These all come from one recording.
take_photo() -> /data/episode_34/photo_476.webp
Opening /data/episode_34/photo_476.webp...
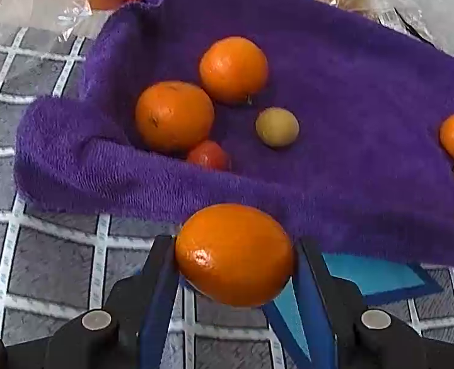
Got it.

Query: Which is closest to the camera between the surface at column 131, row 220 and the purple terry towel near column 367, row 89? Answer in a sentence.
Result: The surface at column 131, row 220 is the nearer one.
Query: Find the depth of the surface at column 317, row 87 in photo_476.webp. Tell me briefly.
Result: About 278 millimeters.
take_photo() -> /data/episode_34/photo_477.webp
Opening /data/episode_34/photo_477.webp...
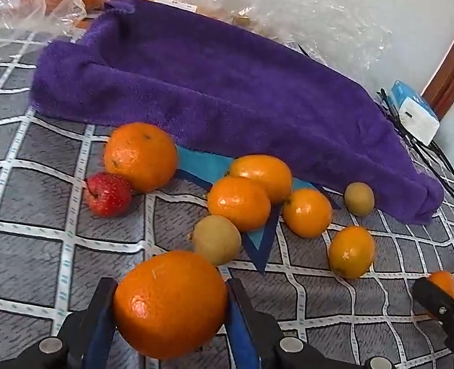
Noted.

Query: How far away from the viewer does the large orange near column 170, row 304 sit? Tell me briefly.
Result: Maybe 92 millimeters.
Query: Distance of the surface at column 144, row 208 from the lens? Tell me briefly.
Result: Approximately 162 millimeters.
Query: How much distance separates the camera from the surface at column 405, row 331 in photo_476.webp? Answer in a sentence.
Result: It's about 73 millimeters away.
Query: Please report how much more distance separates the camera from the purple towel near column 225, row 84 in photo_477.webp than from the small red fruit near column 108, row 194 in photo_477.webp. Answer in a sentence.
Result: The gap is 150 millimeters.
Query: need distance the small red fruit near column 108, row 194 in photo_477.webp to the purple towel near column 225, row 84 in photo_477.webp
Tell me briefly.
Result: Straight line: 190 millimeters.
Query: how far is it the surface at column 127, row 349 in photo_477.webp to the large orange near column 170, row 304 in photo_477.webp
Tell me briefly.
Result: ~40 millimeters
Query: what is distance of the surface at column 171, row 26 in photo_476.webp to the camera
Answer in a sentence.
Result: The surface at column 171, row 26 in photo_476.webp sits about 266 millimeters away.
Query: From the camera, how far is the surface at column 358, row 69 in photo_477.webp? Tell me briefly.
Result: Estimated at 490 millimeters.
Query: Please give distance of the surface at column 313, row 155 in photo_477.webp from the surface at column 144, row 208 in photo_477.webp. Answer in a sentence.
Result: The distance is about 133 millimeters.
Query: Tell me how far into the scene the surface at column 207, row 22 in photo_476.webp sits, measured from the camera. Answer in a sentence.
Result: Its depth is about 283 millimeters.
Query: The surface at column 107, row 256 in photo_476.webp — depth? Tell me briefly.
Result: Somewhere near 173 millimeters.
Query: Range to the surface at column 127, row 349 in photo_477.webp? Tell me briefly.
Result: Somewhere near 108 millimeters.
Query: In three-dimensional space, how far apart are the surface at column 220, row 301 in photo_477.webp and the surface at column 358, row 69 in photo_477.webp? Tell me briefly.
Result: Best guess: 517 millimeters.
